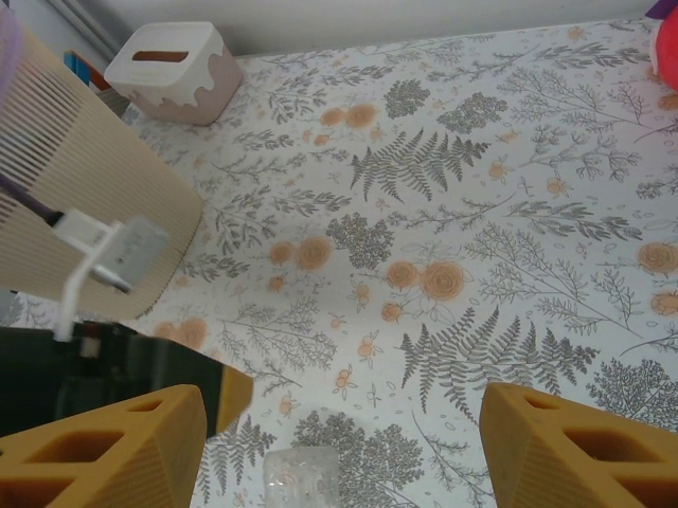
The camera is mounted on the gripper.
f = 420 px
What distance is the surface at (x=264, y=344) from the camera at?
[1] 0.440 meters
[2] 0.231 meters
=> 1
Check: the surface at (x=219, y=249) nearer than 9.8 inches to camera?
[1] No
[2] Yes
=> 1
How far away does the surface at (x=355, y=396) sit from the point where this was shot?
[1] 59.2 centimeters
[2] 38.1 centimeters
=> 2
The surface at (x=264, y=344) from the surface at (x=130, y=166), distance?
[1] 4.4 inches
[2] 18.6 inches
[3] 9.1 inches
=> 3
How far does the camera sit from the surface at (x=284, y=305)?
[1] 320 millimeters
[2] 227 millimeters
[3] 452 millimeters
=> 3
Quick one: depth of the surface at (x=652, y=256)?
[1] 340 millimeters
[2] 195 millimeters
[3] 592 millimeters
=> 1
